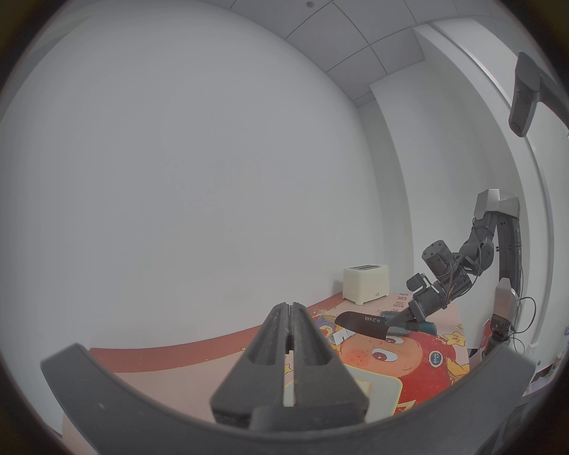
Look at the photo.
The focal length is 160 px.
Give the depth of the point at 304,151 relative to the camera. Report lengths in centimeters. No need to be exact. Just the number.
76
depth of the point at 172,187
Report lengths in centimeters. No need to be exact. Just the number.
37
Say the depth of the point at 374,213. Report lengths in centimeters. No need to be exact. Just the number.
135
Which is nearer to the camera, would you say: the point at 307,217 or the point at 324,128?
point at 307,217
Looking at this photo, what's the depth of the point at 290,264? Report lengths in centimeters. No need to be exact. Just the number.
61
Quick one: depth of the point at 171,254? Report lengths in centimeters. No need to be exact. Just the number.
35
